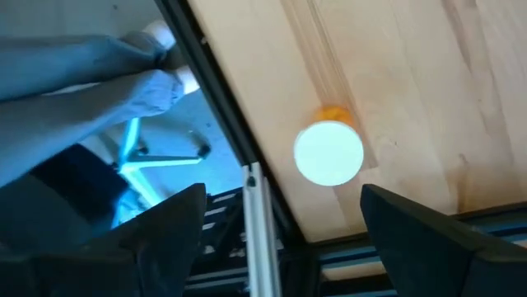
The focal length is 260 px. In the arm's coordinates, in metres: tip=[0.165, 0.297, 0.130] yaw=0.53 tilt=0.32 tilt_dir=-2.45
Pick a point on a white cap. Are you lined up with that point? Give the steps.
White cap: at (330, 150)
Spot straight below the gripper: (312, 135)
Offset right in the picture ~ 0.012 m
Offset up in the picture ~ -0.008 m
Picture right, in the arm's axes = (cos(yaw), sin(yaw)) = (cos(0.53), sin(0.53)) = (0.863, 0.506)
Picture up, in the arm's axes = (-sin(yaw), cos(yaw)) = (-0.506, 0.863)
Move = offset right * picture right + offset up * picture up = 0.012 * (0.863, 0.506) + (-0.008) * (-0.506, 0.863) = (0.014, -0.001) m
New position = tip + move = (0.165, 0.297) + (0.014, -0.001) = (0.179, 0.296) m
Length of the move = sqrt(0.014**2 + (-0.001)**2) = 0.014 m
Lined up (within 0.02 m)? 0.014 < 0.02, so yes
